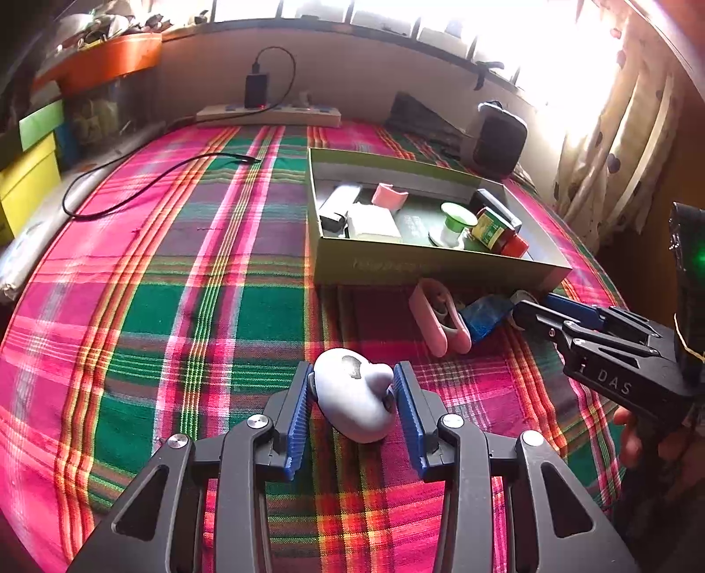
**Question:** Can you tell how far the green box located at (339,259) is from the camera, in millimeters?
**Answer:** 149mm, roughly.

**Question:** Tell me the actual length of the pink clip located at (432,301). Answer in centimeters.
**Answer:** I'd guess 4.6cm.

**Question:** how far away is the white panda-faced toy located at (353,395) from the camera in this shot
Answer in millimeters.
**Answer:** Somewhere near 101mm.

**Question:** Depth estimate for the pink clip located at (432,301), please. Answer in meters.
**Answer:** 0.157m from the camera.

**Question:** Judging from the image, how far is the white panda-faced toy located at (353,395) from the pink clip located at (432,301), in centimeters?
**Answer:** Somewhere around 8.2cm.

